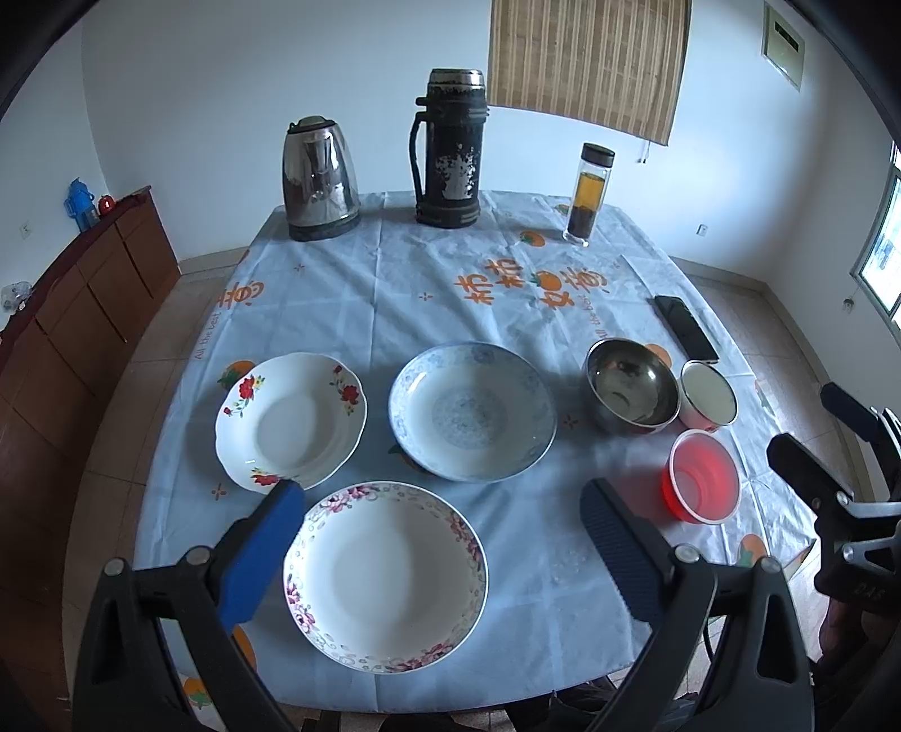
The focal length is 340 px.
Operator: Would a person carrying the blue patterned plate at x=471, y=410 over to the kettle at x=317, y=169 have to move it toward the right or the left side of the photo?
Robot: Left
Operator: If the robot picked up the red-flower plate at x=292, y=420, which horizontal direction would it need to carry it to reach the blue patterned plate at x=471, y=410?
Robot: Right
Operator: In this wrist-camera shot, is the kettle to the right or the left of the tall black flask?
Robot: Left
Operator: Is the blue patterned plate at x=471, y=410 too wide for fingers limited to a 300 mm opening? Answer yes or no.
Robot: No
